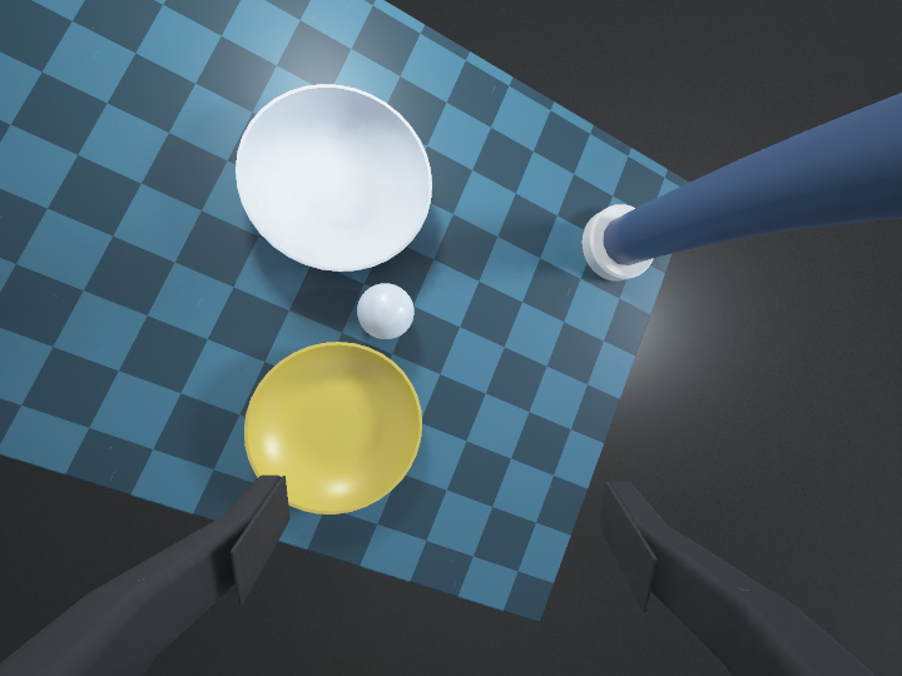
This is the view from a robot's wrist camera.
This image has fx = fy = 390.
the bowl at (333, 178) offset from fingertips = left: 122 mm, up: 141 mm, forward: 329 mm
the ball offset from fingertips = left: 60 mm, up: 15 mm, forward: 247 mm
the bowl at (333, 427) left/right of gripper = left
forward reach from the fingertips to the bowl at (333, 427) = 252 mm
